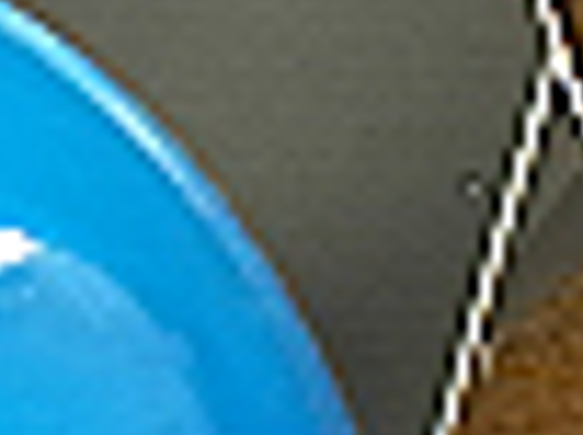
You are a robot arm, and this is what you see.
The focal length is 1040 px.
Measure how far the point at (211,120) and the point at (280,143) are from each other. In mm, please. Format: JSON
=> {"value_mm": 30}
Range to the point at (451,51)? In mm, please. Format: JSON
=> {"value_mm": 399}
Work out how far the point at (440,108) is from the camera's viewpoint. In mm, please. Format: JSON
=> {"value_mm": 399}
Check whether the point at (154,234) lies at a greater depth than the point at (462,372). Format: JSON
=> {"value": false}
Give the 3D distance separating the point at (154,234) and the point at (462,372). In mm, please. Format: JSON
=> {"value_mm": 263}
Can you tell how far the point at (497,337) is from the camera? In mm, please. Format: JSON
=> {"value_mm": 403}
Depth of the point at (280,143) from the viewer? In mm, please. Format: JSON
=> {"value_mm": 410}
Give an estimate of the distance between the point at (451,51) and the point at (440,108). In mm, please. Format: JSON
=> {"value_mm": 22}
